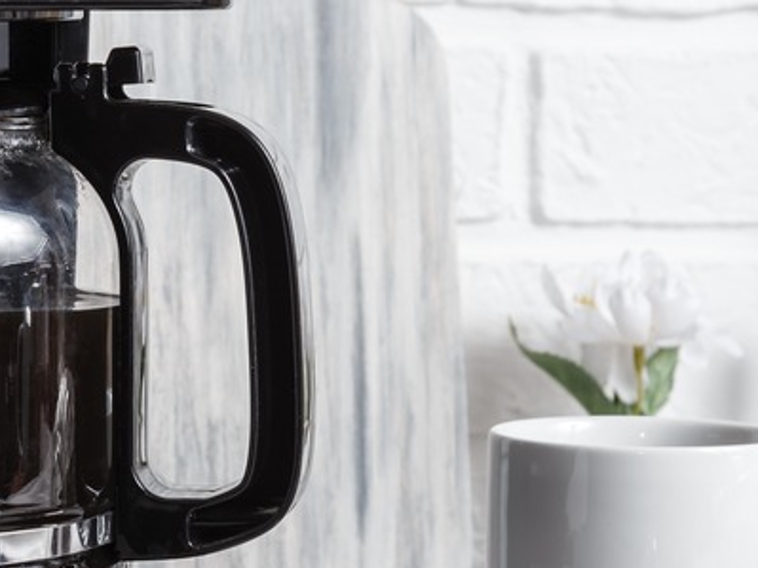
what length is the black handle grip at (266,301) About 14 cm.
